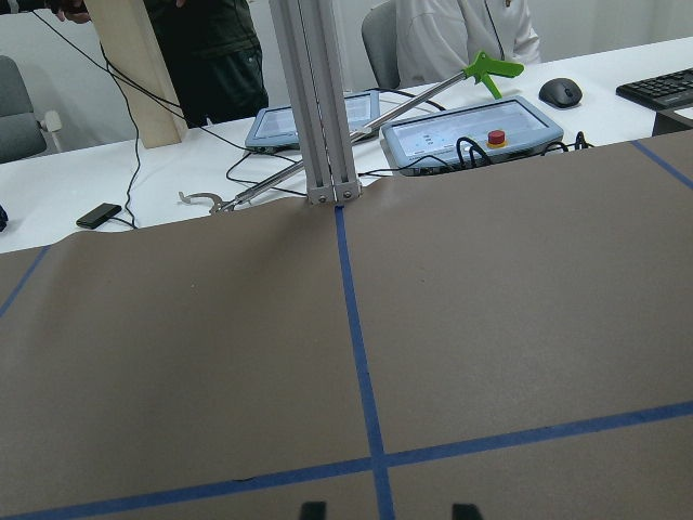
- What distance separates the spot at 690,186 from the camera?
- 22.0 inches
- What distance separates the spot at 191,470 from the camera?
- 14.4 inches
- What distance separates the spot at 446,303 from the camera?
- 18.4 inches
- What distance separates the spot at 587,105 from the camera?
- 40.3 inches
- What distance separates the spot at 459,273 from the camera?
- 19.7 inches
